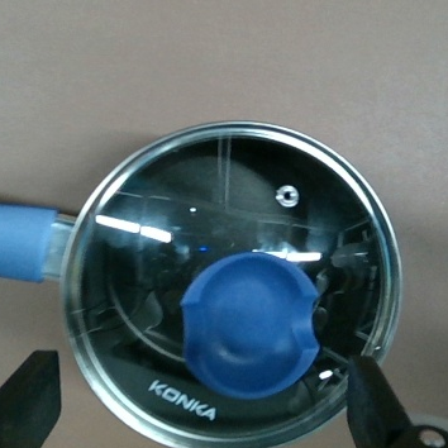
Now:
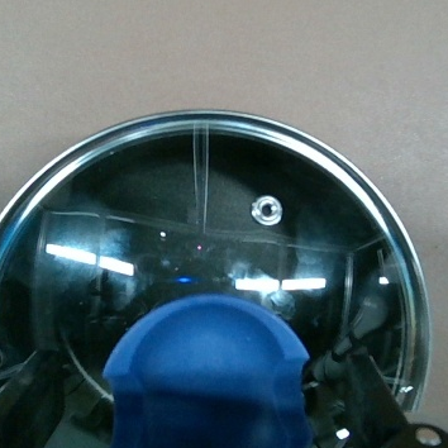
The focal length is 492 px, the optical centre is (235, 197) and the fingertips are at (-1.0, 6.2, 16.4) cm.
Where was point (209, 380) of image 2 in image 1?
[250, 309]
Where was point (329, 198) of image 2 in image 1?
[330, 188]
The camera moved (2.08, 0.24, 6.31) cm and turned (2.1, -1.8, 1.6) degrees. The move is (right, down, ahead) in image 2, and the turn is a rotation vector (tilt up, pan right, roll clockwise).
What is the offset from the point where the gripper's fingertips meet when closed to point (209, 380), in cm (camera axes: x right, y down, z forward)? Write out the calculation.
In image 1: (250, 309)
Lens distortion: small
Without the rotation = (250, 309) rotated by (-2.1, 1.8, -1.6) degrees = (269, 328)
Shift in x = 269 − 209 = 60 px
Pixels from centre = 269 − 235 = 34 px
Depth = (focal length × move right − pixels from centre × move ahead) / shift = (492 × 2.08 − 34 × 6.31) / 60 = (1023.36 − 214.54) / 60 = 808.82 / 60 = 13.5 cm
Right of the camera = (x − centre x) × depth / focal length = (209 − 235) × 13.5 / 492 = -0.7 cm
Down from the camera = (y − centre y) × depth / focal length = (380 − 197) × 13.5 / 492 = 5.0 cm
From the fingertips = (right, down, depth) − fingertips = (-0.7, 5.0, 13.5) − (-1.0, 6.2, 16.4) = (0.3, -1.2, -2.9) cm
Between the fingers? maybe
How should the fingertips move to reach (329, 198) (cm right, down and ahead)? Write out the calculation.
In image 1: (330, 188)
Lens distortion: small
Without the rotation = (330, 188) rotated by (-2.1, 1.8, -1.6) degrees = (346, 203)
Shift in x = 346 − 329 = 17 px
Pixels from centre = 346 − 235 = 111 px
Depth = (focal length × move right − pixels from centre × move ahead) / shift = (492 × 2.08 − 111 × 6.31) / 17 = (1023.36 − 700.41) / 17 = 322.95 / 17 = 19.0 cm
Right of the camera = (x − centre x) × depth / focal length = (329 − 235) × 19.0 / 492 = 3.6 cm
Down from the camera = (y − centre y) × depth / focal length = (198 − 197) × 19.0 / 492 = 0.0 cm
From the fingertips = (right, down, depth) − fingertips = (3.6, 0.0, 19.0) − (-1.0, 6.2, 16.4) = (4.6, -6.2, 2.6) cm
Between the fingers? no
